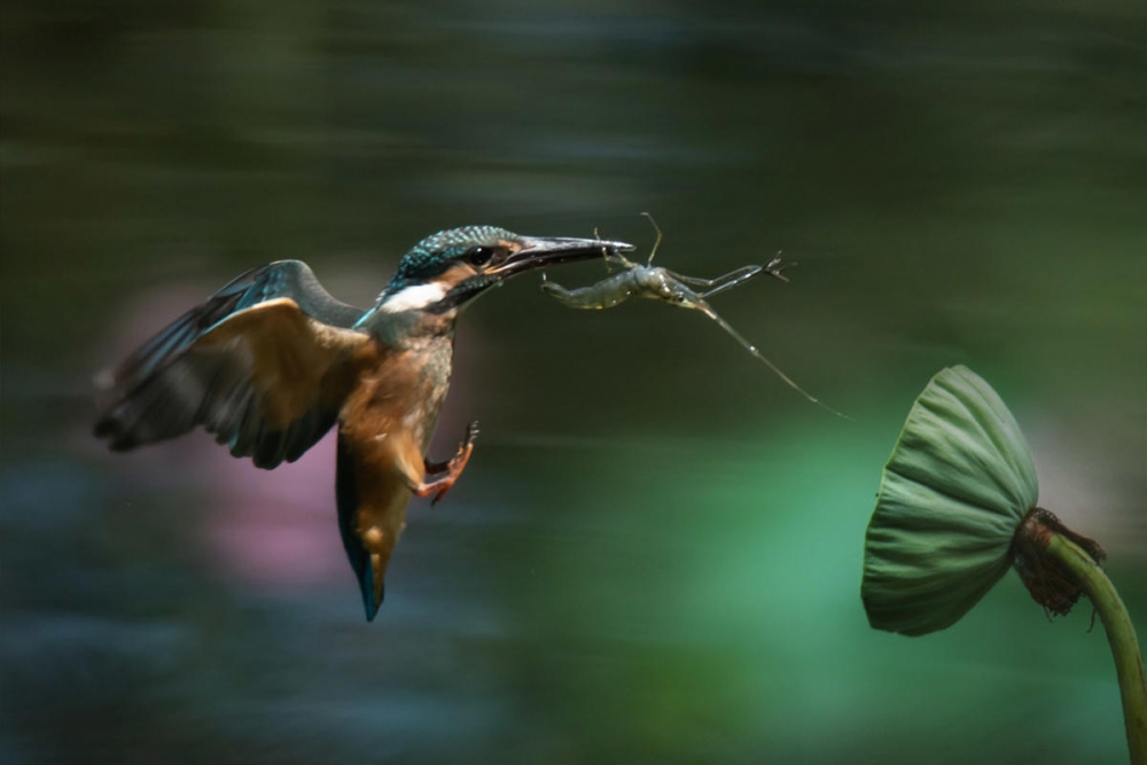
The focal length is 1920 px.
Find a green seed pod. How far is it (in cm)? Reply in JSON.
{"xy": [945, 506], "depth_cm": 56.3}
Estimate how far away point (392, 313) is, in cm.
56.5
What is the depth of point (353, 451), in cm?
58.1
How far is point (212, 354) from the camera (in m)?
0.558
